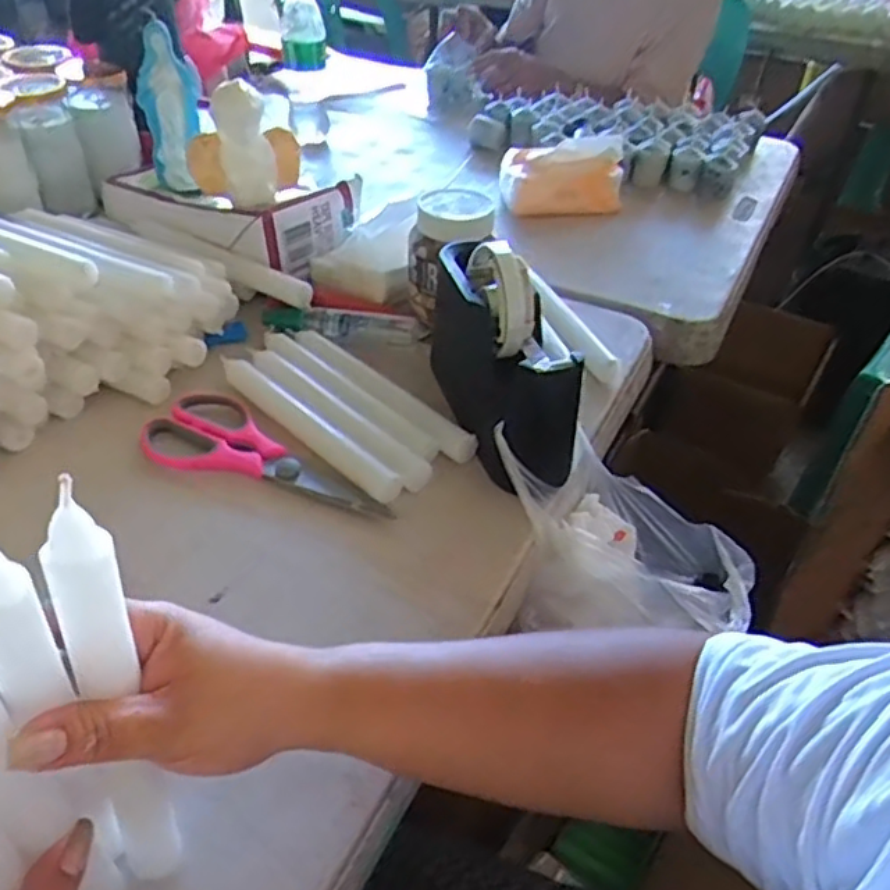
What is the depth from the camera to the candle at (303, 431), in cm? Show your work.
Edge pixels: (223, 363), (397, 496)
Real size across the line of sight: about 16.1 cm
Apparent size = sqrt((397 - 223)^2 + (496 - 363)^2) = 219 px
Focal length: about 790 px
Distance = focal length * real size / apparent size = 790 * 16.1 / 219 = 58.1 cm
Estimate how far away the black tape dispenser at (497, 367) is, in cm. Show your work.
Edge pixels: (439, 253), (569, 476)
Real size across the line of sight: about 18.3 cm
Apparent size = sqrt((569 - 439)^2 + (476 - 253)^2) = 258 px
Distance = focal length * real size / apparent size = 790 * 18.3 / 258 = 56.0 cm
